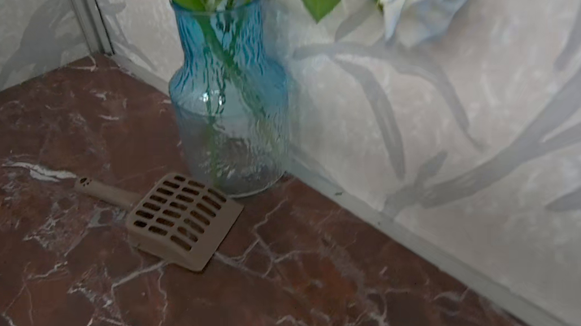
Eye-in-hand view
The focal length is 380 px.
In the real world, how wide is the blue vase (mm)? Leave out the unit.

123

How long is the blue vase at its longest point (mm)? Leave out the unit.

190

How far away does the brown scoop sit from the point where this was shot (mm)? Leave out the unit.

384

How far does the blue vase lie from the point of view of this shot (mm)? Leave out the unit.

393

